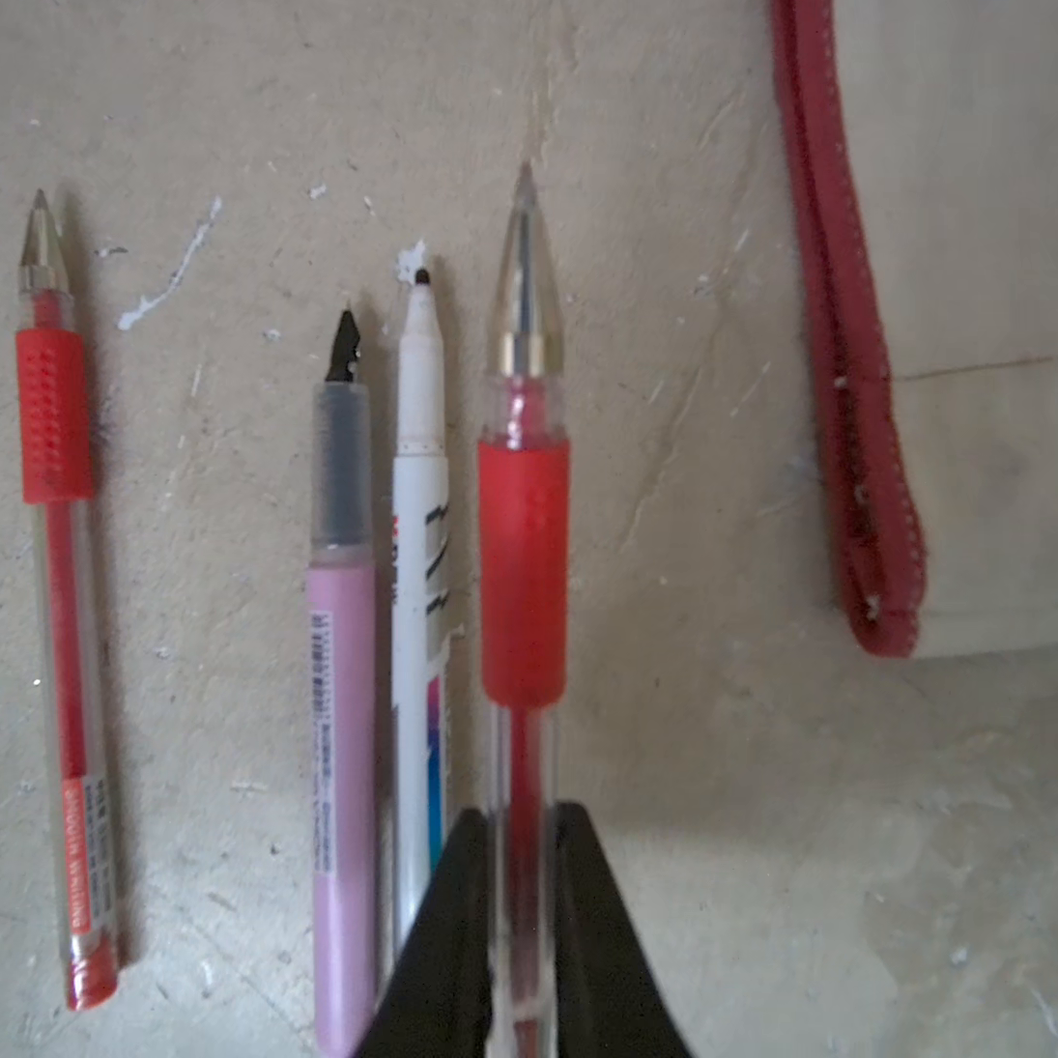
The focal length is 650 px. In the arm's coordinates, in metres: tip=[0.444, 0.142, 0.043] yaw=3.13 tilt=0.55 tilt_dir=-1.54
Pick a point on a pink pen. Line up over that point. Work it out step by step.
Pink pen: at (341, 701)
Spot straight below the gripper: (505, 846)
Error right in the picture ≈ -0.029 m
Error up in the picture ≈ 0.016 m
Picture right, in the arm's axes = (cos(yaw), sin(yaw)) = (cos(3.13), sin(3.13)) = (-1.000, 0.012)
Picture up, in the arm's axes = (-sin(yaw), cos(yaw)) = (-0.012, -1.000)
Move = error right × picture right + error up × picture up = -0.029 × (-1.000, 0.012) + 0.016 × (-0.012, -1.000) = (0.029, -0.016) m
Target = tip + move = (0.444, 0.142) + (0.029, -0.016) = (0.473, 0.126) m
Distance to move = √(0.029² + (-0.016)²) = 0.033 m
Lined up already (within 0.02 m)? 0.033 ≥ 0.02, so no
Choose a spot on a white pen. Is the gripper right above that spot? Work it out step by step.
White pen: at (420, 460)
Spot straight below the gripper: (505, 846)
Error right in the picture ≈ -0.016 m
Error up in the picture ≈ 0.054 m
Picture right, in the arm's axes = (cos(yaw), sin(yaw)) = (cos(3.13), sin(3.13)) = (-1.000, 0.012)
Picture up, in the arm's axes = (-sin(yaw), cos(yaw)) = (-0.012, -1.000)
Move = error right × picture right + error up × picture up = -0.016 × (-1.000, 0.012) + 0.054 × (-0.012, -1.000) = (0.015, -0.054) m
Target = tip + move = (0.444, 0.142) + (0.015, -0.054) = (0.459, 0.088) m
Distance to move = √(0.015² + (-0.054)²) = 0.056 m
Lined up (within 0.02 m)? 0.056 ≥ 0.02, so no
